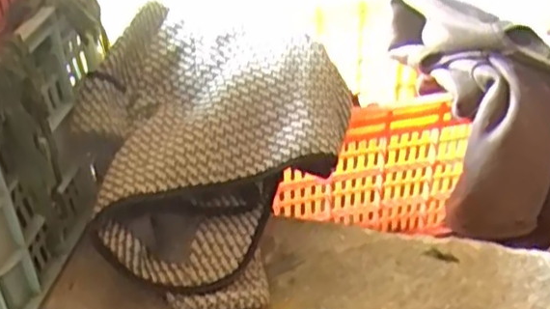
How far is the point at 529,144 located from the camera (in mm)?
819

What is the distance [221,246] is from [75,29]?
0.899 feet

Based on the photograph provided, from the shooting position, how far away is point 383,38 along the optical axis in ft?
3.903

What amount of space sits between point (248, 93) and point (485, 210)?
32.9 centimetres

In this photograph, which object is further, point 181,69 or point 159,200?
point 181,69

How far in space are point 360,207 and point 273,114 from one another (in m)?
0.323

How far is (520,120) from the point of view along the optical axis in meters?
0.819

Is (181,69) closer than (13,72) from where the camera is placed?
No

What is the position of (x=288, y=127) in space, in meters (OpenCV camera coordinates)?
(0.014, -0.027, 0.702)

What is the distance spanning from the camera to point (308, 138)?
0.687m

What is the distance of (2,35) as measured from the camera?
2.066 feet

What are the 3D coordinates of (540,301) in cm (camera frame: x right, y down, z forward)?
(27.5, 15.2, 71.6)

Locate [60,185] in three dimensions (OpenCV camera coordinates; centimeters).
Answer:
(-21.4, 3.1, 68.0)

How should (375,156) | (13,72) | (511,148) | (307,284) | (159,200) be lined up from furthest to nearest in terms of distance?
(375,156)
(511,148)
(307,284)
(159,200)
(13,72)

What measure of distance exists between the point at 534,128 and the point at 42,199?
1.843 ft

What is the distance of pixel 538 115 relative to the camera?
2.704ft

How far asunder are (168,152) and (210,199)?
2.54 inches

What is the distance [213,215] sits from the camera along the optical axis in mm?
714

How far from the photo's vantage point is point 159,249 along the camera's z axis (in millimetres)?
731

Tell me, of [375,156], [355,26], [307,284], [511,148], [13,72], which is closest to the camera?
[13,72]

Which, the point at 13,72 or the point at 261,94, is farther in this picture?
the point at 261,94

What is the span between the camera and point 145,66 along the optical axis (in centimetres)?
76.2

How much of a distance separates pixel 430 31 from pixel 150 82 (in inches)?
16.92
